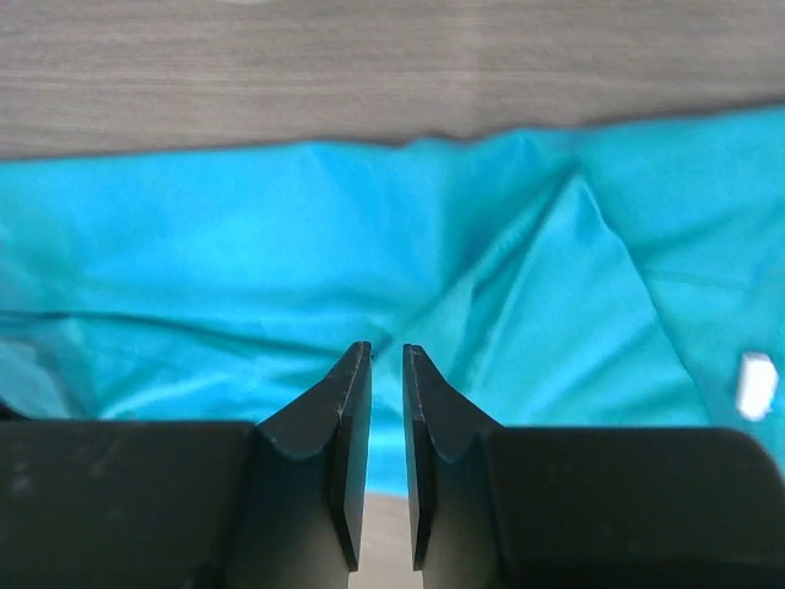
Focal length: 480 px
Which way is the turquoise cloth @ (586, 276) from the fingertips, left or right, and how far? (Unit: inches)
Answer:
Approximately 3.7in to the right.
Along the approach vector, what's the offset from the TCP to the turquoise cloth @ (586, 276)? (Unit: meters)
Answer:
0.072m or so.
